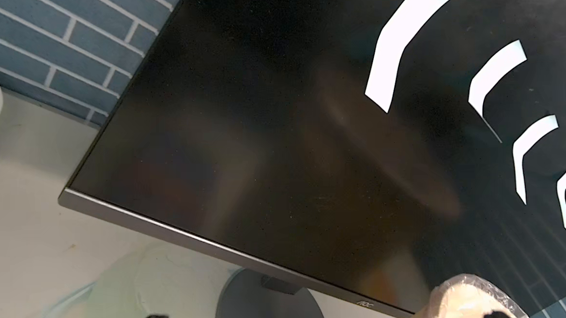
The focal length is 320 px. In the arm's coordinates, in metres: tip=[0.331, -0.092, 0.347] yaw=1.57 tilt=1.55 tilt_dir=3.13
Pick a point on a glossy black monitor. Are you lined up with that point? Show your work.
Glossy black monitor: pixel (411, 102)
Where the gripper would land if lowered vertically: below the picture
Error right in the picture ~ 0.044 m
Error up in the picture ~ 0.146 m
Picture right, in the arm's axes = (cos(yaw), sin(yaw)) = (cos(1.57), sin(1.57)) = (0.001, 1.000)
Picture up, in the arm's axes = (-sin(yaw), cos(yaw)) = (-1.000, 0.001)
Move = error right * picture right + error up * picture up = 0.044 * (0.001, 1.000) + 0.146 * (-1.000, 0.001) = (-0.146, 0.044) m
New position = tip + move = (0.331, -0.092) + (-0.146, 0.044) = (0.185, -0.048) m
Length of the move = sqrt((-0.146)**2 + 0.044**2) = 0.152 m
Lined up (within 0.02 m)? 0.152 >= 0.02, so no
